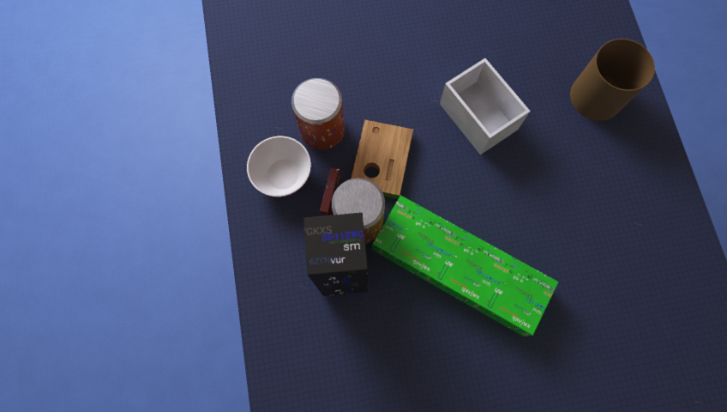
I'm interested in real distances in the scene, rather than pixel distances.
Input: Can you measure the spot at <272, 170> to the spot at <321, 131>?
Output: approx. 12 cm
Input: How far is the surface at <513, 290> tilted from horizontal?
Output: approx. 0 deg
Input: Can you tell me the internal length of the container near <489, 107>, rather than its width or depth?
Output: approx. 10 cm
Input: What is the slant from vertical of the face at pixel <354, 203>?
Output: approx. 90 deg
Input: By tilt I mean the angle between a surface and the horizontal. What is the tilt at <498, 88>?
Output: approx. 90 deg
